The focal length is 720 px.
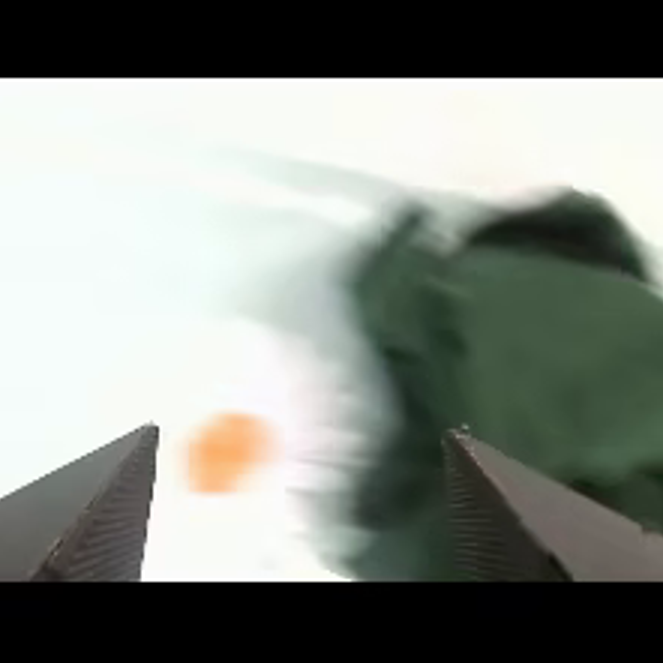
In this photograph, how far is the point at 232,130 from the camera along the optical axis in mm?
288

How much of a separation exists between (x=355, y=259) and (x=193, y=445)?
108 mm

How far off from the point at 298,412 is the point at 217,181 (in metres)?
0.11

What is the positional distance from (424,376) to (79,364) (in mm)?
160

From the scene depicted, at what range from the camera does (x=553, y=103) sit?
1.161 ft

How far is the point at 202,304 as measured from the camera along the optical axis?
294mm

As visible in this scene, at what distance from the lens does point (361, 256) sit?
325mm

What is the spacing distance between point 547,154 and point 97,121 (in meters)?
0.21

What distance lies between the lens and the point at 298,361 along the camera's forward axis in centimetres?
31.9

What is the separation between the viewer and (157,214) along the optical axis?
279 millimetres

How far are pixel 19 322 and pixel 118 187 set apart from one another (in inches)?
2.45

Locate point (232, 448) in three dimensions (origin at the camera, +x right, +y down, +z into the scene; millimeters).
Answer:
(-43, 51, 311)

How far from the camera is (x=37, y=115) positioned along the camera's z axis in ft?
0.83

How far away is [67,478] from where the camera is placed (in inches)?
3.52

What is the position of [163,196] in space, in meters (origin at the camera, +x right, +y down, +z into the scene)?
(-0.065, -0.053, 0.279)

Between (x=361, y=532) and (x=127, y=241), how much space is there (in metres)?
0.18

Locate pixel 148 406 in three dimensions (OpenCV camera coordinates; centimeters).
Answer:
(-7.4, 3.0, 29.0)

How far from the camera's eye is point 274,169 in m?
0.30
